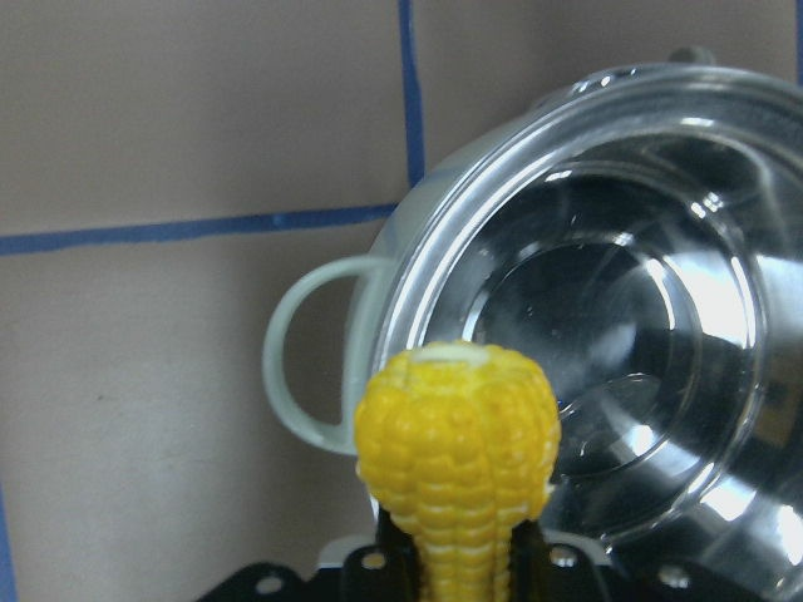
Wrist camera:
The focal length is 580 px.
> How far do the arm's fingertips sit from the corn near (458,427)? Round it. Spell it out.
Five centimetres.
